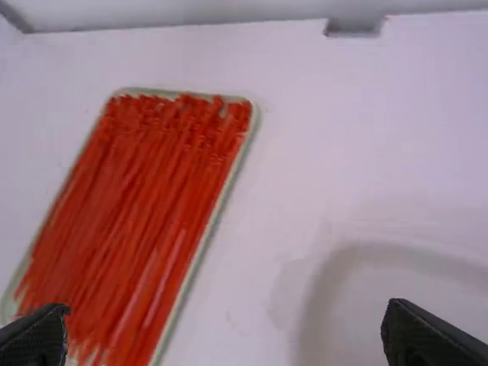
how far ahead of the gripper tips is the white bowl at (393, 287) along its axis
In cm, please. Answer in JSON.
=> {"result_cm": 14.4}
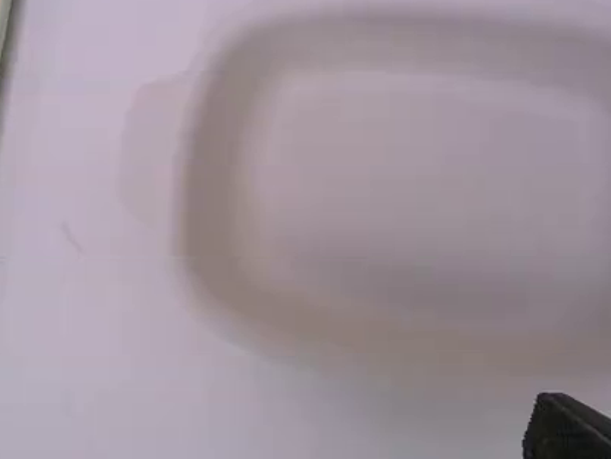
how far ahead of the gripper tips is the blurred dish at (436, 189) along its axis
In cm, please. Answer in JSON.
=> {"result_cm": 15.6}
